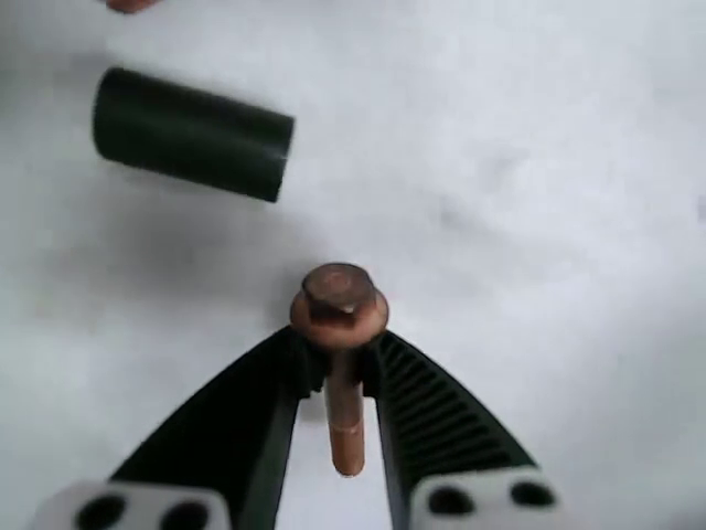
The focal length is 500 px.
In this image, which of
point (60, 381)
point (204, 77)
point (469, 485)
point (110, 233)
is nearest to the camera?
point (469, 485)

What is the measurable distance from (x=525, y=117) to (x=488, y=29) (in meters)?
0.020

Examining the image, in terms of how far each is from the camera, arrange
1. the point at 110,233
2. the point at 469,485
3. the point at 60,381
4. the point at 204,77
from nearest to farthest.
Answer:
the point at 469,485 < the point at 204,77 < the point at 110,233 < the point at 60,381

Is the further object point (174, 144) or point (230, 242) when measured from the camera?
point (230, 242)

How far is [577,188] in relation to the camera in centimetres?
11.7

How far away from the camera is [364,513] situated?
189 mm

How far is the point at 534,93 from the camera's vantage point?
0.105 meters

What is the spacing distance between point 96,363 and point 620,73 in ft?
0.506

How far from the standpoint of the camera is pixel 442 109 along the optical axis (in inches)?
4.21

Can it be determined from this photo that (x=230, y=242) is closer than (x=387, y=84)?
No

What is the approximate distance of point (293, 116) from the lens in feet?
0.353

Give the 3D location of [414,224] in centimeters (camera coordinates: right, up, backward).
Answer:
(1.5, 1.0, -12.2)

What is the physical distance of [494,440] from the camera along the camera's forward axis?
0.293 feet

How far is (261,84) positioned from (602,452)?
0.520 feet

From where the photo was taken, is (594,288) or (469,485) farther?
(594,288)

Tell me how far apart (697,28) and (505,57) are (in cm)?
3.8

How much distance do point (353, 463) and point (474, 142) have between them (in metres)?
0.100

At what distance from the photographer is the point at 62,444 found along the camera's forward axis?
0.168 metres

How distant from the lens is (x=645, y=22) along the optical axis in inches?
3.84

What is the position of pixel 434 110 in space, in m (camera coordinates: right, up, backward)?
(0.018, 0.033, -0.107)

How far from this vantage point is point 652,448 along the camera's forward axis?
0.169 m

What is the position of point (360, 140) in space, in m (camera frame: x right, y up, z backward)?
(0.002, 0.028, -0.111)
